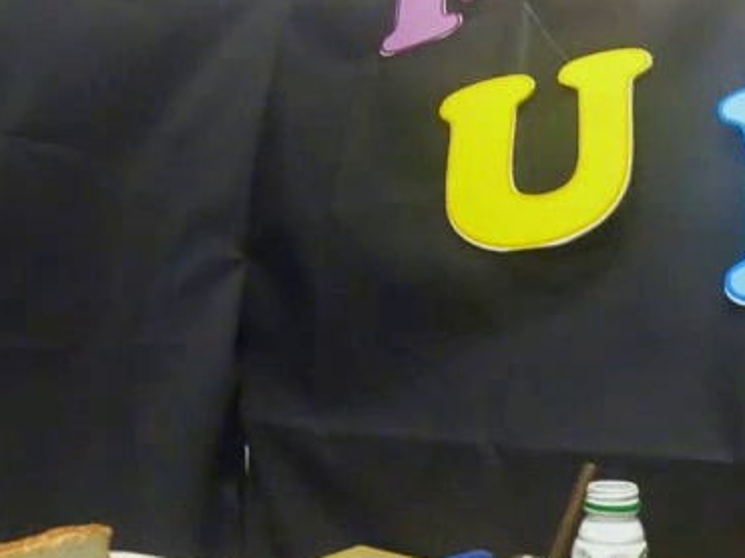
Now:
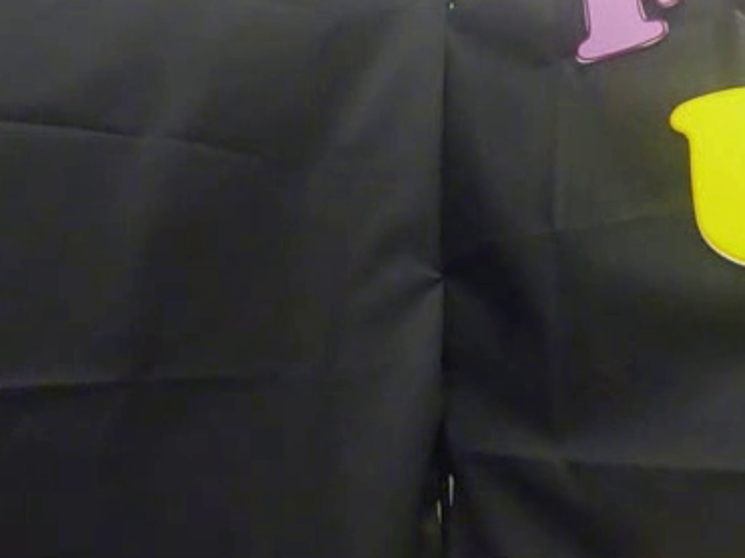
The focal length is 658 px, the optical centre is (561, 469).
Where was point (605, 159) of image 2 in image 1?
[384, 146]
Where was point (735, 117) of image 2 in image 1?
[494, 104]
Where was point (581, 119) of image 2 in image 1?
[371, 108]
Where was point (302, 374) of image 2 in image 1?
[100, 348]
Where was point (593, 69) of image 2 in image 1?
[392, 61]
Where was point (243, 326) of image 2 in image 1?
[52, 304]
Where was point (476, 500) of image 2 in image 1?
[262, 467]
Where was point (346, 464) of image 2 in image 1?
[138, 431]
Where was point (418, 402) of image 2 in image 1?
[210, 374]
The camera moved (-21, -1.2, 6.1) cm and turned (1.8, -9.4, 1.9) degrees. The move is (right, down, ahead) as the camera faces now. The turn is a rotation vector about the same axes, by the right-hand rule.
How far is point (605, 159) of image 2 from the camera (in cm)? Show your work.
In image 1: (384, 146)
Lens distortion: too large to triangulate
Depth ≈ 87.7 cm
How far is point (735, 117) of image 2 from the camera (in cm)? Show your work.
In image 1: (494, 104)
Lens distortion: too large to triangulate
Depth ≈ 74.2 cm
